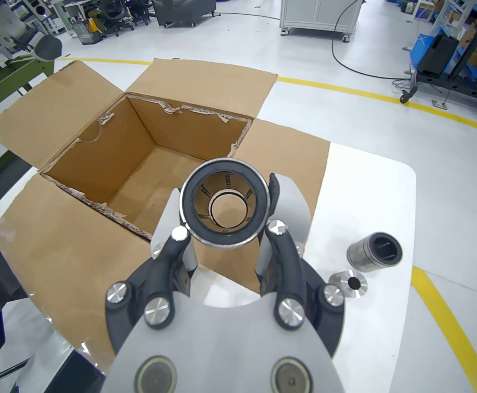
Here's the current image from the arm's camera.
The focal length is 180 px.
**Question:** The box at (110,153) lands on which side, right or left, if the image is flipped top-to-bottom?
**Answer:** left

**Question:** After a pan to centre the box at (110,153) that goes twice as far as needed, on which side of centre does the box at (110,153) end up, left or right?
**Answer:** right

